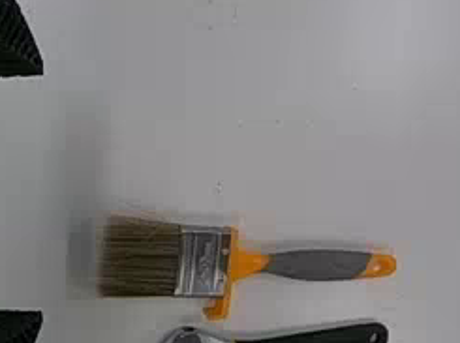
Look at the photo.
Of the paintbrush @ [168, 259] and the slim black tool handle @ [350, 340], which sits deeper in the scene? the slim black tool handle
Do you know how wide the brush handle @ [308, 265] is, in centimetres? 2.2 centimetres
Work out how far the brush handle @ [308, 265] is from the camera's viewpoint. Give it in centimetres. 29.5 centimetres
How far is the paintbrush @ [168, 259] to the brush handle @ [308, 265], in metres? 0.105 metres
